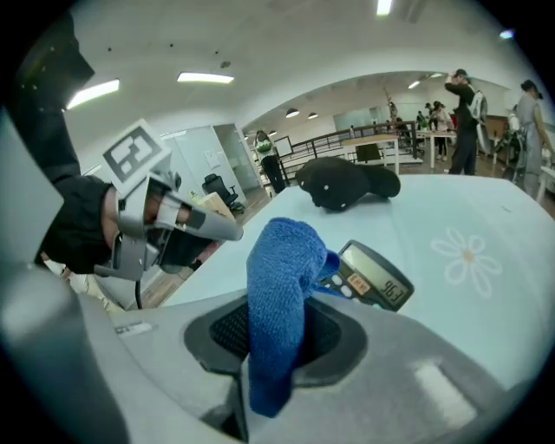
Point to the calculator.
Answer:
[374, 276]

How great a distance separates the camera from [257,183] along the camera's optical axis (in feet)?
14.711

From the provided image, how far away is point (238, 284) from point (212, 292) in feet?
0.223

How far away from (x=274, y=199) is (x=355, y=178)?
409 mm

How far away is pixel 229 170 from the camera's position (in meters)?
3.421

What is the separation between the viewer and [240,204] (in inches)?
136.55

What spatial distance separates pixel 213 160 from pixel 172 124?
1.369 m

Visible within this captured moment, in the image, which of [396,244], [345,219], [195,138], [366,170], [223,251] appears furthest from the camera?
[195,138]

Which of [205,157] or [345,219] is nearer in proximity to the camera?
[345,219]

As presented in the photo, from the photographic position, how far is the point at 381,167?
0.240 meters

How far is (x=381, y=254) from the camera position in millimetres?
193

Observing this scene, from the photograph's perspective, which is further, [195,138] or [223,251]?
[195,138]

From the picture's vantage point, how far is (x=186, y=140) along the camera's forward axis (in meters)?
2.404

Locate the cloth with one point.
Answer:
[283, 285]

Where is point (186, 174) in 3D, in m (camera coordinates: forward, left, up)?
(2.498, 2.083, 1.111)

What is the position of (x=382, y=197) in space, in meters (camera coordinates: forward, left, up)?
(0.326, -0.306, 0.079)

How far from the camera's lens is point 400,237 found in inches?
7.98

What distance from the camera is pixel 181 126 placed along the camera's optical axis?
7.364 feet

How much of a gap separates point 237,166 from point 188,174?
6.463 feet
